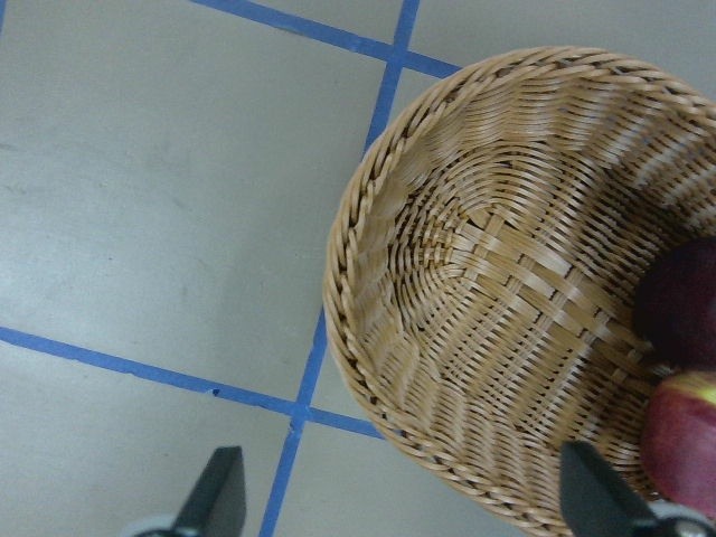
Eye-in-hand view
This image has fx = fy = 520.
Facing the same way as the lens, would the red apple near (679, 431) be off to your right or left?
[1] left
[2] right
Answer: [2] right
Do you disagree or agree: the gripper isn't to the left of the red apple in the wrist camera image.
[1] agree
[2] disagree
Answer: [2] disagree
